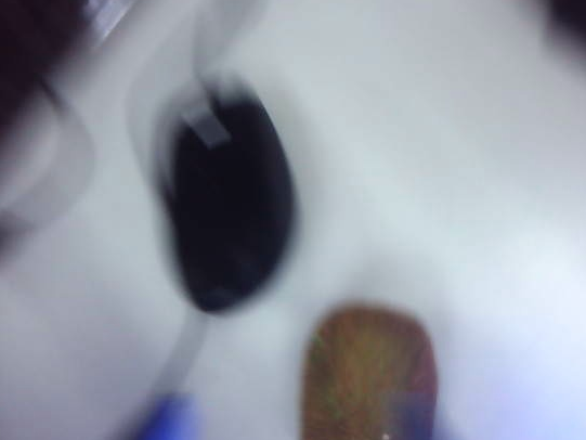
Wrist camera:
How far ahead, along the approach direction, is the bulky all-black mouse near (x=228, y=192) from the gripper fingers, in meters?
About 0.128 meters.
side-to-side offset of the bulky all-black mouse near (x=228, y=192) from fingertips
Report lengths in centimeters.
4.1 centimeters left.
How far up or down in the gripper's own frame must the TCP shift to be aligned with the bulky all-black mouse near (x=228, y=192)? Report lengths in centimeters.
2.2 centimeters down.
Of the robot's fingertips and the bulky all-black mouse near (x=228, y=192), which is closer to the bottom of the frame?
The robot's fingertips.
